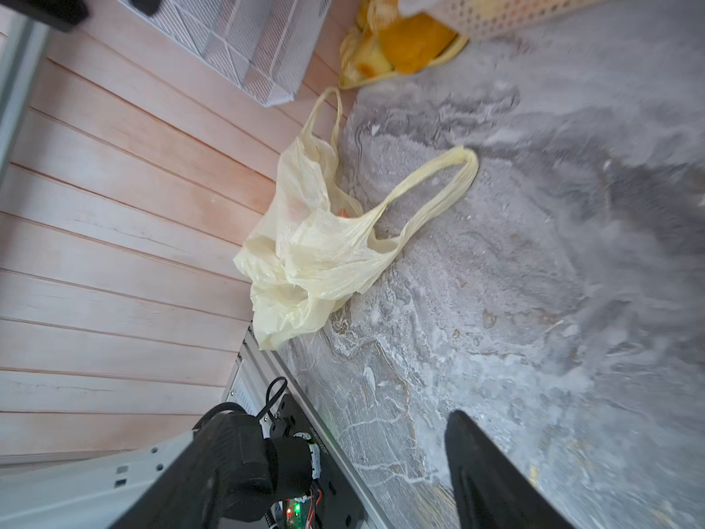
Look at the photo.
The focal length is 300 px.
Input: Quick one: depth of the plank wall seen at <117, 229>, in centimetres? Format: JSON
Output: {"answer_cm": 46.3}
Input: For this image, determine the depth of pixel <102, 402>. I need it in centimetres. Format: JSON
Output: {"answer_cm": 51.0}
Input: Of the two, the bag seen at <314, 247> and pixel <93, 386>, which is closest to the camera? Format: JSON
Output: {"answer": "bag seen at <314, 247>"}
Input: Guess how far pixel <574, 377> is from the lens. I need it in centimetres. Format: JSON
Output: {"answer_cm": 22.5}
